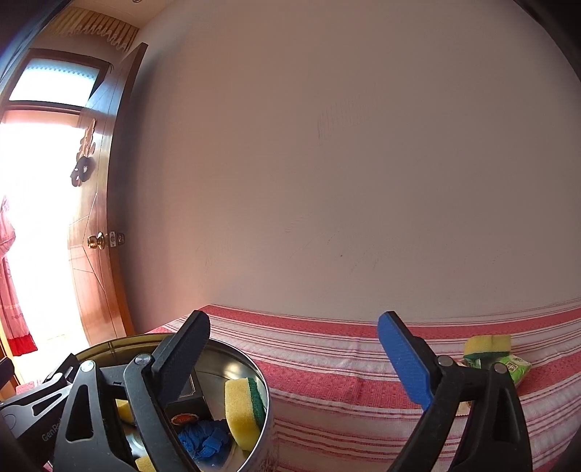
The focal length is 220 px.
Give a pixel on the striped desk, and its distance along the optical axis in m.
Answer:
(327, 363), 0.278 m

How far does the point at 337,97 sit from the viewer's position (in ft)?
1.245

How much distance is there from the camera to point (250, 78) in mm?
454

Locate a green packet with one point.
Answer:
(514, 367)

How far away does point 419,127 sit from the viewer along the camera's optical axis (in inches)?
12.80

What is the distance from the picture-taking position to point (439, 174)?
1.067 ft

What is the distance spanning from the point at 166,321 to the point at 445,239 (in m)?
0.898

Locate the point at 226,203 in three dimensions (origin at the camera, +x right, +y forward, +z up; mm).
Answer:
(-163, 521, 102)

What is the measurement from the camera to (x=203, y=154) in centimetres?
54.1

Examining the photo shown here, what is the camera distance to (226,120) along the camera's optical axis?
49.7cm

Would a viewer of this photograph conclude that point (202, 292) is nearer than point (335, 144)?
No

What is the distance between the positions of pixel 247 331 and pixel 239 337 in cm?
2.7

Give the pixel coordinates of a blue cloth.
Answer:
(203, 439)

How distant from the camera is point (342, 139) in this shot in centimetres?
39.1

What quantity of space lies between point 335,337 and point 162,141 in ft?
2.590

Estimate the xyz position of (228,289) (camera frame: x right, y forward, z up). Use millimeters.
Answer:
(-166, 550, -112)

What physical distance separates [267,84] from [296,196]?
11.96 inches

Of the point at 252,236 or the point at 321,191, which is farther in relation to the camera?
the point at 252,236

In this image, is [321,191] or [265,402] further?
[321,191]

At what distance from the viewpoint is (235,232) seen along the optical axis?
0.519 meters
